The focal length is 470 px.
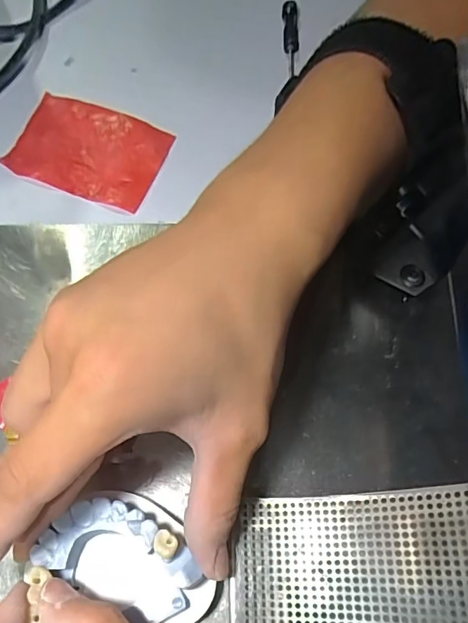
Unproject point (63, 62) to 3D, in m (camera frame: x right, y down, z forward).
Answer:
(-0.110, -0.146, 0.342)

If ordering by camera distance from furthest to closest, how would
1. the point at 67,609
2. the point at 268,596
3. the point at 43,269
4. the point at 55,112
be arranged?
the point at 55,112, the point at 43,269, the point at 268,596, the point at 67,609

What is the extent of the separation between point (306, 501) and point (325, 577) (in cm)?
3.3

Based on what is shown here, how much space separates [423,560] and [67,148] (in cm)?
28.6

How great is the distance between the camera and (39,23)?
0.35m

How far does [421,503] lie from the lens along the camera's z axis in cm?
17.7

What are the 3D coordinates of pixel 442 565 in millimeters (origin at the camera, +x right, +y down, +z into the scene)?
(77, 95, 163)

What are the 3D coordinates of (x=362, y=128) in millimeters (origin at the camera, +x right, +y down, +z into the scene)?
(44, -59, 197)

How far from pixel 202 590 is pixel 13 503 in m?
0.09

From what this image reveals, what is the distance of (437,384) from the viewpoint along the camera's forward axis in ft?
0.79

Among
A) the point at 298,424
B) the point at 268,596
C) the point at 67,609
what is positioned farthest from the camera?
the point at 298,424

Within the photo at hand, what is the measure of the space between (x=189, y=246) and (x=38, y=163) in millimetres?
175

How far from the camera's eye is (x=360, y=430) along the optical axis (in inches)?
8.95

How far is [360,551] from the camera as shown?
0.18m

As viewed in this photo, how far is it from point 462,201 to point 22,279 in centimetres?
22.3

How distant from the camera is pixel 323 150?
190mm

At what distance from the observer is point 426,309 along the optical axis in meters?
0.26

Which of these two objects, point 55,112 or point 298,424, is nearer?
point 298,424

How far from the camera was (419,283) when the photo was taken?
23.9 cm

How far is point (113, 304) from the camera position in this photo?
0.15 meters

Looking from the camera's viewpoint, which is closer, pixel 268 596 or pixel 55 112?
pixel 268 596

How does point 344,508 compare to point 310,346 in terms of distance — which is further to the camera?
point 310,346

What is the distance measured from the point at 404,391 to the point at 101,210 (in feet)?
0.62
